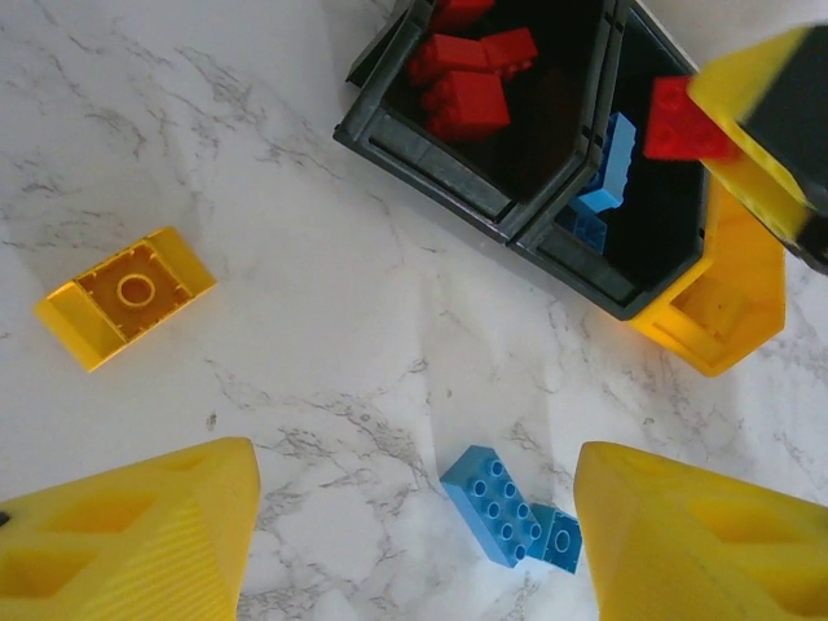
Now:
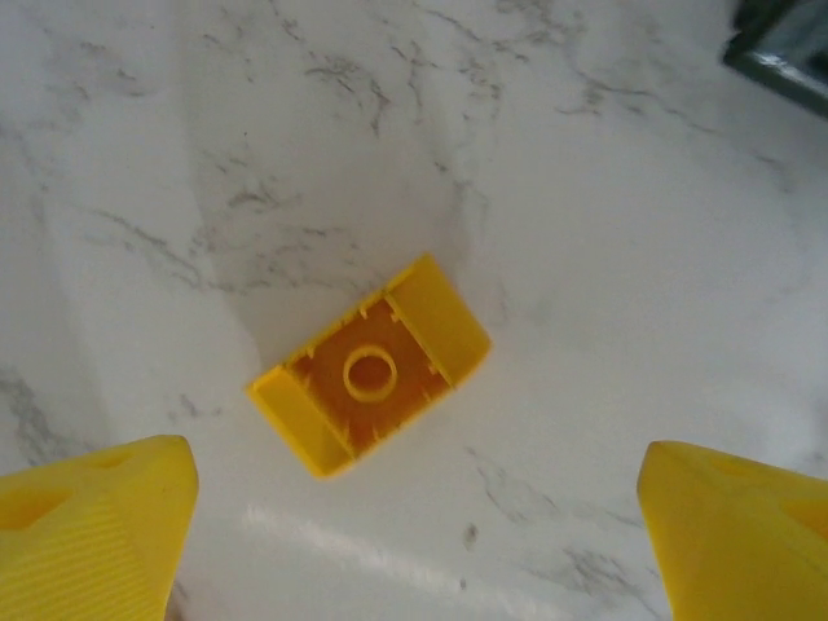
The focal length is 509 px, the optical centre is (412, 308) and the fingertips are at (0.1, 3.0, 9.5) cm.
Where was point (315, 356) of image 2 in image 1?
[97, 276]
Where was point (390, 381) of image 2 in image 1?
[150, 295]
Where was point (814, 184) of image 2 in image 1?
[398, 211]
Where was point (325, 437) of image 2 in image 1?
[102, 331]
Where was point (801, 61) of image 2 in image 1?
[367, 140]
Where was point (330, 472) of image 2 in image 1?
[105, 357]
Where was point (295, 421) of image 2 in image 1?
[80, 319]
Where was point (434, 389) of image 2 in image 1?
[181, 300]
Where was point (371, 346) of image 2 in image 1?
[137, 273]
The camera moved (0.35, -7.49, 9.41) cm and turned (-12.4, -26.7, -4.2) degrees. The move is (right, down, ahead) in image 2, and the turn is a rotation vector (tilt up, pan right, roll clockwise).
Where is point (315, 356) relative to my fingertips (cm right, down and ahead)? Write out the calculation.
In image 1: (97, 276)
Lens distortion: small
Corrected for the turn = (97, 276) rotated by (12.4, 26.7, 4.2) degrees = (368, 161)
Shift in y = 161 - 356 = -195 px
Pixels from centre = 161 - 308 = -147 px
Depth = (focal length * move down - pixels from centre * move ahead) / shift = (509 * (-7.49) - (-147) * 9.41) / (-195) = (-3812.41 - (-1383.27)) / (-195) = -2429.14 / (-195) = 12.5 cm
Right of the camera = (x - centre x) * depth / focal length = (315 - 412) * 12.5 / 509 = -2.4 cm
Down from the camera = (y - centre y) * depth / focal length = (356 - 308) * 12.5 / 509 = 1.2 cm
Offset = (right, down, depth) - fingertips = (-2.4, 1.2, 12.5) - (0.1, 3.0, 9.5) = (-2.5, -1.8, 3.0) cm
Between the fingers? no
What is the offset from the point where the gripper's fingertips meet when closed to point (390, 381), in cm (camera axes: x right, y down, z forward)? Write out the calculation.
In image 1: (150, 295)
Lens distortion: small
Corrected for the turn = (150, 295) rotated by (12.4, 26.7, 4.2) degrees = (410, 179)
Shift in y = 179 - 381 = -202 px
Pixels from centre = 179 - 308 = -129 px
Depth = (focal length * move down - pixels from centre * move ahead) / shift = (509 * (-7.49) - (-129) * 9.41) / (-202) = (-3812.41 - (-1213.89)) / (-202) = -2598.52 / (-202) = 12.9 cm
Right of the camera = (x - centre x) * depth / focal length = (390 - 412) * 12.9 / 509 = -0.6 cm
Down from the camera = (y - centre y) * depth / focal length = (381 - 308) * 12.9 / 509 = 1.9 cm
Offset = (right, down, depth) - fingertips = (-0.6, 1.9, 12.9) - (0.1, 3.0, 9.5) = (-0.7, -1.1, 3.4) cm
Between the fingers? no
